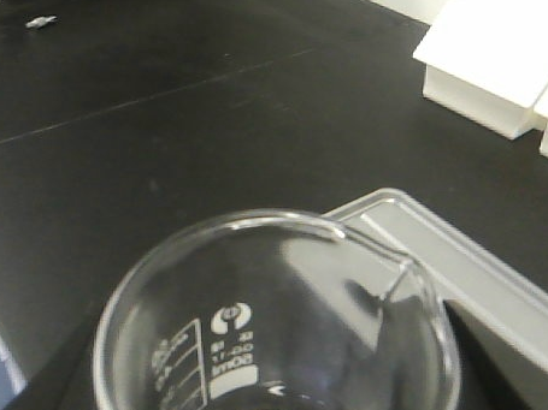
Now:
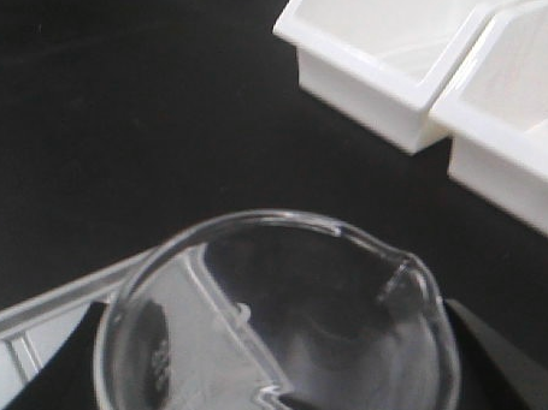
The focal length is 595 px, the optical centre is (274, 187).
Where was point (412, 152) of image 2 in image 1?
[513, 137]
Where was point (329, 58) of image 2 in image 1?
[457, 74]
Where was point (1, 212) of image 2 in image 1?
[268, 168]
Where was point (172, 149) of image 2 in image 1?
[354, 133]
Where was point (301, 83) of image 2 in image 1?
[425, 92]
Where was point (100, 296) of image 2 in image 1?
[354, 212]
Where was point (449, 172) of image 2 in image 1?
[541, 150]
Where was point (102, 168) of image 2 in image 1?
[316, 144]
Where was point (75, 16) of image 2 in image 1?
[241, 43]
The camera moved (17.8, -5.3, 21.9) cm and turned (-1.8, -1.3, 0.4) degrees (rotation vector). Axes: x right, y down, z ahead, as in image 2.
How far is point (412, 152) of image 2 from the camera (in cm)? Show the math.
Match in image 1: (513, 137)
Lens distortion: small
Corrected for the turn = (513, 137) rotated by (1.8, 1.3, -0.4) degrees = (529, 116)
Shift in x = 529 - 412 = 117 px
Pixels from centre = 529 - 274 = 255 px
Depth = (focal length × move right - pixels from centre × move ahead) / shift = (595 × 17.8 - 255 × 21.9) / 117 = (10591 - 5584.5) / 117 = 5006.5 / 117 = 42.8 cm
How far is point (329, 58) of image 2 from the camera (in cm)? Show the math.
Match in image 1: (457, 74)
Lens distortion: small
Corrected for the turn = (457, 74) rotated by (1.8, 1.3, -0.4) degrees = (472, 52)
Shift in x = 472 - 329 = 143 px
Pixels from centre = 472 - 274 = 198 px
Depth = (focal length × move right - pixels from centre × move ahead) / shift = (595 × 17.8 - 198 × 21.9) / 143 = (10591 - 4336.2) / 143 = 6254.8 / 143 = 43.7 cm
